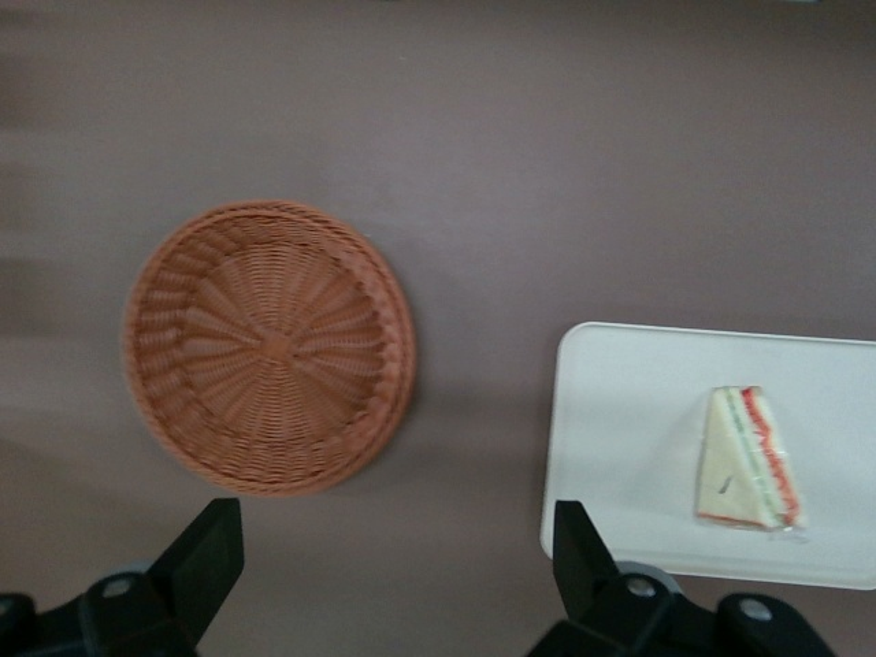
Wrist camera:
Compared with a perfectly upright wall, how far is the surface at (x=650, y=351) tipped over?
around 90°
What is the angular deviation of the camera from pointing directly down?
around 6°
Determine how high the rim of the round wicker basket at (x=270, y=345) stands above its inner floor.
around 4.5 centimeters
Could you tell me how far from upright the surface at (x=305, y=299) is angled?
around 89°
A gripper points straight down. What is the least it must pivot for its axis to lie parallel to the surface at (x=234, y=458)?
around 41°
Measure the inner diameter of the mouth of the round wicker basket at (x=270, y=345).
around 27.6 centimeters
